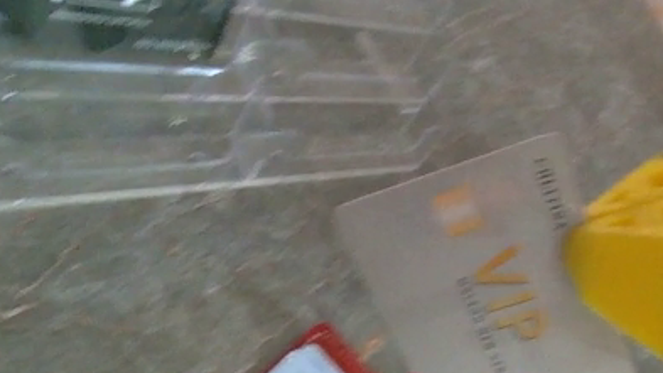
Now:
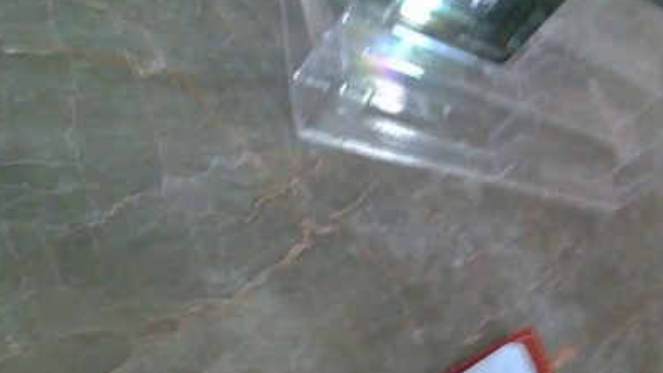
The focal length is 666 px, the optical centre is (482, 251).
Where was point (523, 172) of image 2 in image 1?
[285, 164]
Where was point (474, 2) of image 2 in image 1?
[128, 4]
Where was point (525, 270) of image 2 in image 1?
[305, 272]
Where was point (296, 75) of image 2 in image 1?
out of view
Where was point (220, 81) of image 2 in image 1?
out of view
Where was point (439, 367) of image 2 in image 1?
out of view
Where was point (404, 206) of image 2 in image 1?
[124, 251]
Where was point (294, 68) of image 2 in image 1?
out of view
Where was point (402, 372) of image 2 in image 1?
out of view
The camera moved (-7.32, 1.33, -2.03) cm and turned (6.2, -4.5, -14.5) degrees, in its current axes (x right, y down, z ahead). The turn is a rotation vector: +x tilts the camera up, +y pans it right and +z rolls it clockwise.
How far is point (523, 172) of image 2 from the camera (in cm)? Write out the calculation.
Same point in image 1: (285, 164)
Lens distortion: small
Corrected for the turn = (285, 164) rotated by (-6.2, 4.5, 14.5) degrees = (360, 198)
Shift in x = 360 - 523 = -163 px
Pixels from centre = 360 - 482 = -122 px
Depth = (focal length · move right - pixels from centre · move ahead) / shift = (666 · (-7.32) - (-122) · (-2.03)) / (-163) = (-4875.12 - 247.66) / (-163) = -5122.78 / (-163) = 31.4 cm
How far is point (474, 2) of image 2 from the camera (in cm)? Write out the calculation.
Same point in image 1: (128, 4)
Lens distortion: small
Corrected for the turn = (128, 4) rotated by (-6.2, 4.5, 14.5) degrees = (262, 21)
Shift in x = 262 - 474 = -212 px
Pixels from centre = 262 - 482 = -220 px
Depth = (focal length · move right - pixels from centre · move ahead) / shift = (666 · (-7.32) - (-220) · (-2.03)) / (-212) = (-4875.12 - 446.6) / (-212) = -5321.72 / (-212) = 25.1 cm
